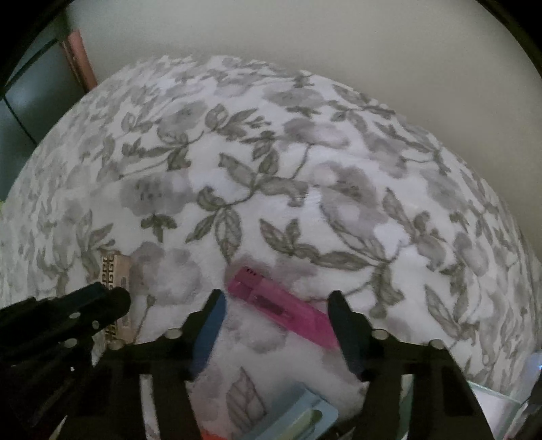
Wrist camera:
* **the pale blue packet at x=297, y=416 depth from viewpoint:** 9.0 centimetres
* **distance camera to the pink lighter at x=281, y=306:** 12.1 centimetres
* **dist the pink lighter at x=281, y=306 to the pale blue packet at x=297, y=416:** 7.3 centimetres
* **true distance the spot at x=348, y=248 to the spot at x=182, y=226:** 12.4 centimetres
